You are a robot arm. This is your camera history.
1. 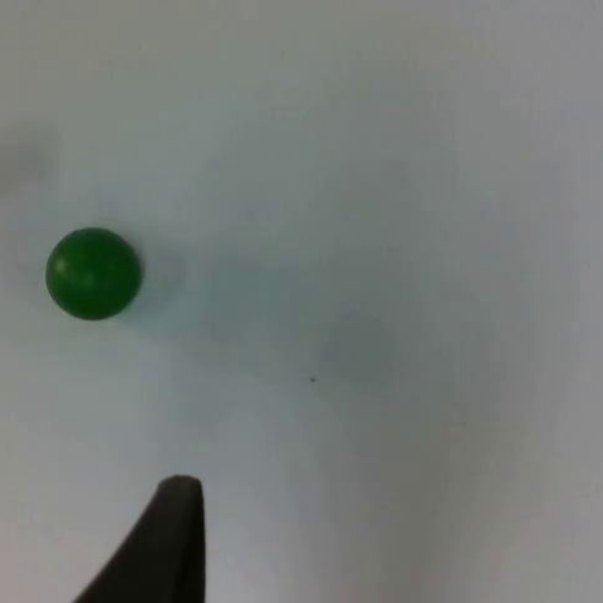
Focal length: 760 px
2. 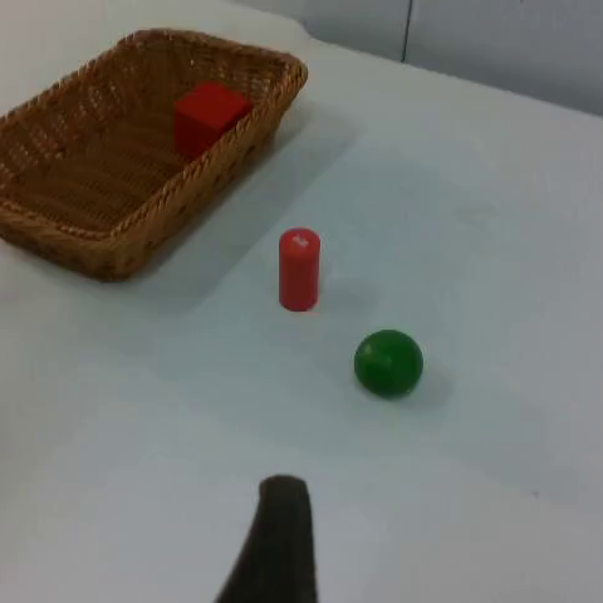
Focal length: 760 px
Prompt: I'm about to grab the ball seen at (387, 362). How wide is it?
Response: Approximately 4.3 cm

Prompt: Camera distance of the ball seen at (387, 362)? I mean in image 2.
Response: Approximately 48.3 cm

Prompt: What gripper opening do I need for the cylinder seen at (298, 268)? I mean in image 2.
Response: Approximately 2.8 cm

